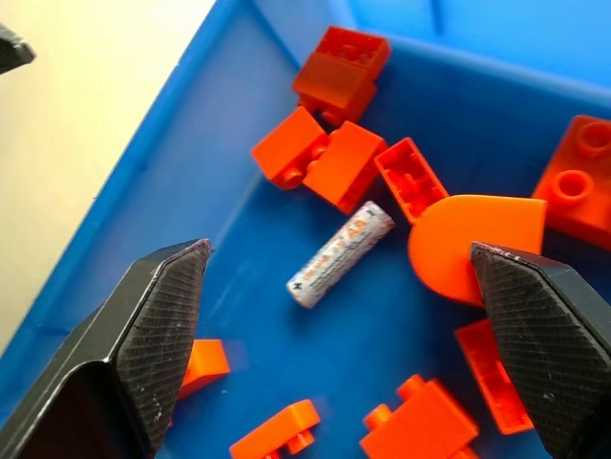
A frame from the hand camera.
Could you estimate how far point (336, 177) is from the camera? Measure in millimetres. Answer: ~143 millimeters
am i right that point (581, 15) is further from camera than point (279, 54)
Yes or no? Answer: no
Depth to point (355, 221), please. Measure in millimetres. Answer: ~138 millimeters
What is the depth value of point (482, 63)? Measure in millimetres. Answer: ~135 millimeters
